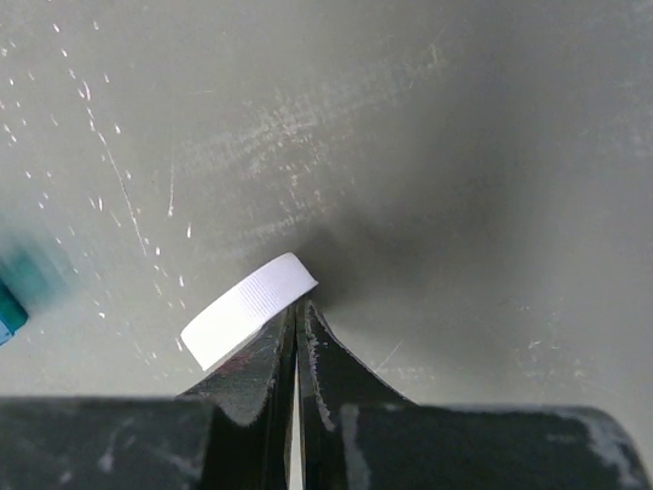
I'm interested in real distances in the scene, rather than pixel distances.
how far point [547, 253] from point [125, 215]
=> 5.3 inches
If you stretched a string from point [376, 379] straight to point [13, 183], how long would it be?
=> 6.9 inches
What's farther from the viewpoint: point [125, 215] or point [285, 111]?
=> point [125, 215]
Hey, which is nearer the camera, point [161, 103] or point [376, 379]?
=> point [376, 379]
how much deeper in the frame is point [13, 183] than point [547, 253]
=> 2.9 inches
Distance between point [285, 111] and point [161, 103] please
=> 1.7 inches
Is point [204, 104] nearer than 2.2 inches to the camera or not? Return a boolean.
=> false
